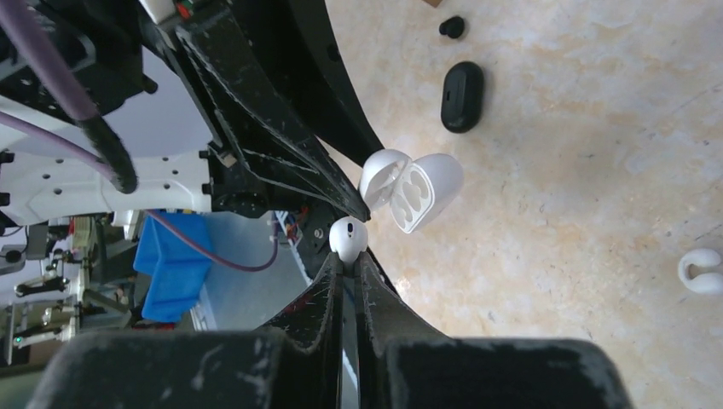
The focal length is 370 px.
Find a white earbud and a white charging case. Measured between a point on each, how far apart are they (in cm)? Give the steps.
White earbud: at (703, 257), depth ~ 22.1 cm
White charging case: at (418, 185), depth ~ 17.6 cm
Difference in the image plane ~ 18.5 cm
Depth difference = 22.1 - 17.6 = 4.5 cm
Distance = sqrt(difference in the image plane**2 + depth difference**2) = sqrt(18.5**2 + 4.5**2) = 19.0 cm
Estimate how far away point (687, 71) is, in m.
0.236
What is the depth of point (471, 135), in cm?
35.4
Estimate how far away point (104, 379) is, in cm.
3.1
